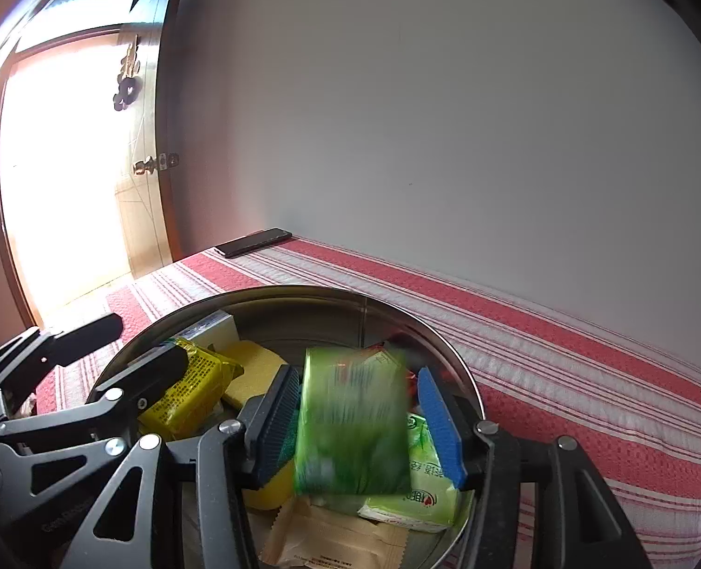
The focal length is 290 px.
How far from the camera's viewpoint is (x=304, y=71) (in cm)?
43.4

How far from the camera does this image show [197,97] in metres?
0.646

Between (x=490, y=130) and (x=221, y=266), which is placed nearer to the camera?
(x=490, y=130)

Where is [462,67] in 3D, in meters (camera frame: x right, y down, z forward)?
(0.153, -0.309, 0.295)

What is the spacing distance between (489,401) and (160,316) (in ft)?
1.416

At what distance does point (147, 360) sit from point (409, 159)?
1.321 ft

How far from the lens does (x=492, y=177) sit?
0.352 meters

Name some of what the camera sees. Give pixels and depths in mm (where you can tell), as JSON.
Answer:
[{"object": "blurred green packet", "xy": [354, 423]}, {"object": "yellow sponge", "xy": [256, 368]}, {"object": "beige sachet", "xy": [335, 539]}, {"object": "round metal bowl", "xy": [307, 291], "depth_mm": 272}]

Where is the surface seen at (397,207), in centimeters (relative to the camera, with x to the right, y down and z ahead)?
(7.3, -12.2, 43.5)

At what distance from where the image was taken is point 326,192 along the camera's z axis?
1.688 feet

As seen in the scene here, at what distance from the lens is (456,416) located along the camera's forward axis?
3.08 inches

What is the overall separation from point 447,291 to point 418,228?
0.108 meters

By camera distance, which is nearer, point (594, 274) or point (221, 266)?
point (594, 274)

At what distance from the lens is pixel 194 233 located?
0.877 metres

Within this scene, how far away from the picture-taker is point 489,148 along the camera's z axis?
13.20 inches

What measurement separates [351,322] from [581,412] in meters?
0.256

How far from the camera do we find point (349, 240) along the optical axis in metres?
0.527

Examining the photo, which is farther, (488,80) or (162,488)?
(488,80)
